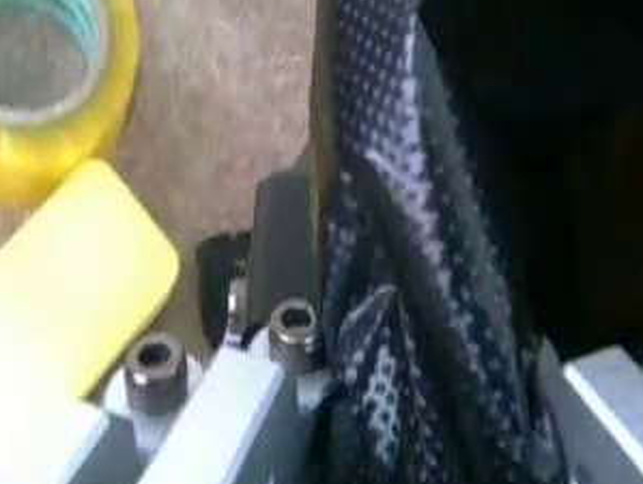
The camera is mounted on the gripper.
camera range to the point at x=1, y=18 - 39.3 centimetres.
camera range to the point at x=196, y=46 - 44.5 centimetres.
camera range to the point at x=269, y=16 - 47.1 centimetres.
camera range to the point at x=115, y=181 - 36.6 centimetres.
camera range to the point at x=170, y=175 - 41.4 centimetres.
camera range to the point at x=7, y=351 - 32.5 centimetres.
